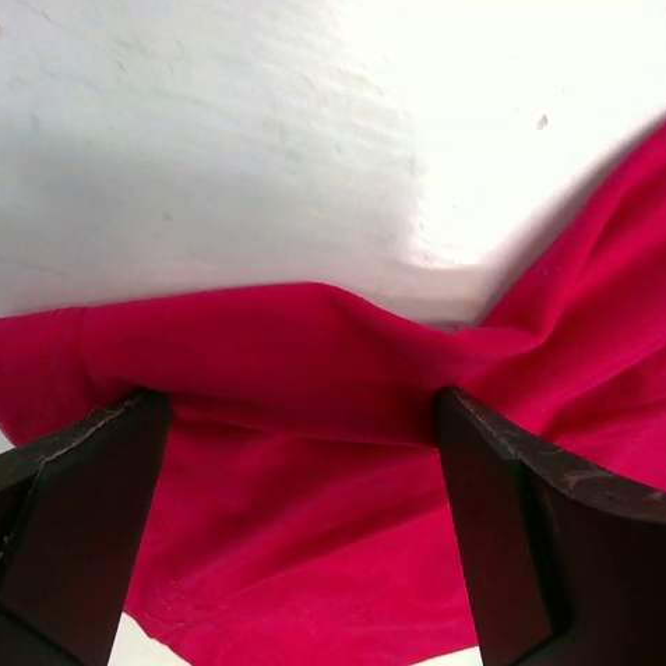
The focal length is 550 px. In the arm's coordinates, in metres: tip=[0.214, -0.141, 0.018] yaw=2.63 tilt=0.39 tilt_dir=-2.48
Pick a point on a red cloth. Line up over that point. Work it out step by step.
Red cloth: pixel (299, 546)
Spot straight below the gripper: (299, 397)
Error right in the image ≈ -0.001 m
Error up in the image ≈ -0.055 m
Image right, in the arm's axes = (cos(yaw), sin(yaw)) = (cos(2.63), sin(2.63)) = (-0.872, 0.490)
Image up, in the arm's axes = (-sin(yaw), cos(yaw)) = (-0.490, -0.872)
Move = error right × image right + error up × image up = -0.001 × (-0.872, 0.490) + (-0.055) × (-0.490, -0.872) = (0.028, 0.047) m
Target = tip + move = (0.214, -0.141) + (0.028, 0.047) = (0.242, -0.094) m
Distance to move = √(0.028² + 0.047²) = 0.055 m
Lined up to begin with (within 0.02 m)? 0.055 ≥ 0.02, so no
